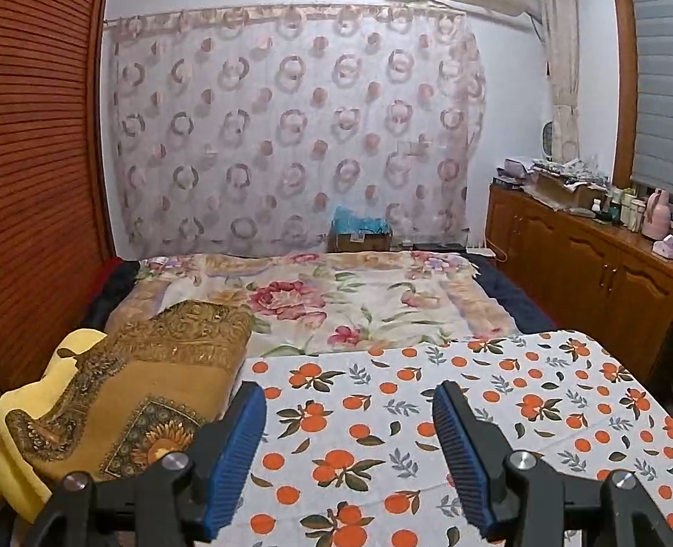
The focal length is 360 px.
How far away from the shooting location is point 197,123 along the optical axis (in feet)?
6.067

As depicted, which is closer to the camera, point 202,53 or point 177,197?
point 202,53

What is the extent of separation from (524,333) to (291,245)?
152.7cm

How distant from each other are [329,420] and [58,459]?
0.923ft

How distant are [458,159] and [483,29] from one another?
0.925 meters

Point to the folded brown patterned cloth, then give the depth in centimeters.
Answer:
(141,393), 29.2 centimeters

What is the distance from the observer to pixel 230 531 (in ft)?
0.771

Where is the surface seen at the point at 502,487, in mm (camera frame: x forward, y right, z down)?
(62, 36, 46)

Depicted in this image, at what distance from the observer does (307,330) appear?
1.023m

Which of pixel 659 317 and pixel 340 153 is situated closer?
pixel 659 317

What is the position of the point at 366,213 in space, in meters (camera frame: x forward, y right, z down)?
(2.190, 0.181, -0.364)

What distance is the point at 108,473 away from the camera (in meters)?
0.209

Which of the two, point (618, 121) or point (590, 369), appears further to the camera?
point (618, 121)

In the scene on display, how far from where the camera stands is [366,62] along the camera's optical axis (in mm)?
1844

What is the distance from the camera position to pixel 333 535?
0.775 feet

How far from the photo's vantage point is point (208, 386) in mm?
333

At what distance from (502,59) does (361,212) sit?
1.412 meters

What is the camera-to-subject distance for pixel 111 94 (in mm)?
1663
